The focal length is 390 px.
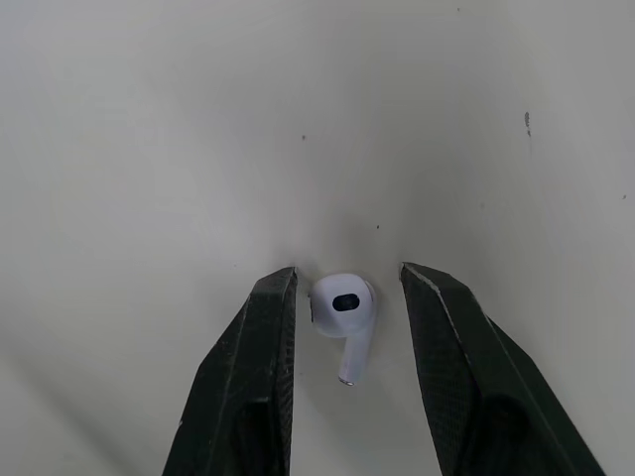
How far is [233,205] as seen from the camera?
0.100 meters

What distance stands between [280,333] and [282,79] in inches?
2.34

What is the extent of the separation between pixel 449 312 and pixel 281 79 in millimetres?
65

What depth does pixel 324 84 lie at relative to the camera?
9.3cm

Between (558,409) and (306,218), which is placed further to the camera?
(306,218)

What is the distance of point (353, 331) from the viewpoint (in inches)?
3.92

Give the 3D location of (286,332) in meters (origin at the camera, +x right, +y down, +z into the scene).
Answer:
(-0.006, 0.018, 0.075)

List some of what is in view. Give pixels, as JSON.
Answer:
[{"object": "tabletop", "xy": [150, 119]}]

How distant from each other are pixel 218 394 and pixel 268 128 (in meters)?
0.062

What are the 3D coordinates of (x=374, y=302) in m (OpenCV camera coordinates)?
(0.014, 0.016, 0.098)

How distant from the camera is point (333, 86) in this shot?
3.66 inches

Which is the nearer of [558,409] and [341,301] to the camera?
[558,409]

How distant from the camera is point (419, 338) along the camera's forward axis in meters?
0.085

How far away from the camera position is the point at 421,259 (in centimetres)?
10.7

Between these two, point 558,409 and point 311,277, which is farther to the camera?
point 311,277

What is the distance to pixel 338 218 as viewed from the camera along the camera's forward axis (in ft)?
0.338

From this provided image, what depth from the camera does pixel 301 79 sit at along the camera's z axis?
0.092 metres

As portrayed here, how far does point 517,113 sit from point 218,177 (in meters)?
0.077
